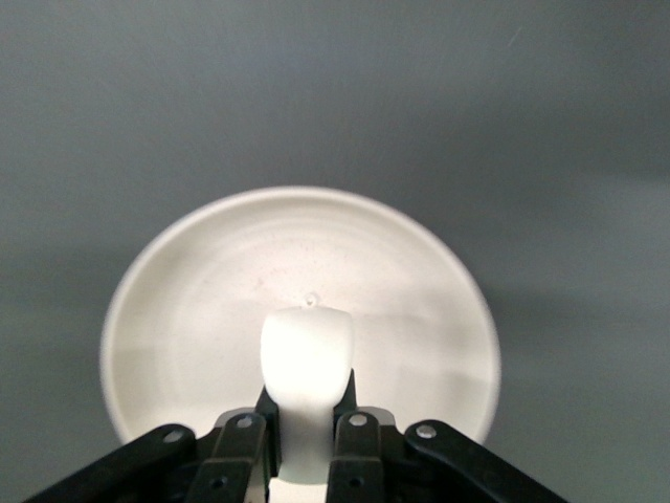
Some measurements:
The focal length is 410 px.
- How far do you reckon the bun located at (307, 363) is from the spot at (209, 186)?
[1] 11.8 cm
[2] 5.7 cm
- 1
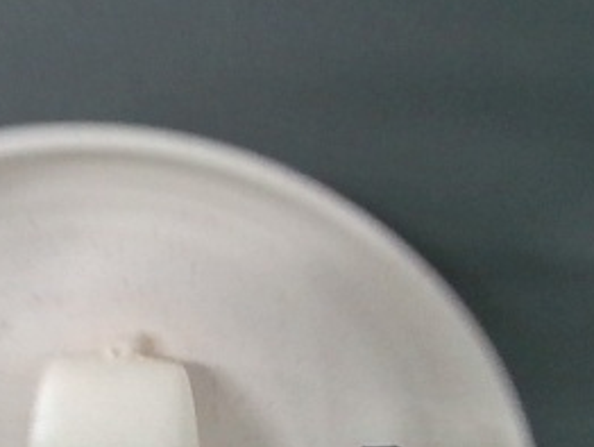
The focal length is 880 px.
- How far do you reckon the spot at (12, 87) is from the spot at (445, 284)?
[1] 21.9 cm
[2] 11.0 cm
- 2
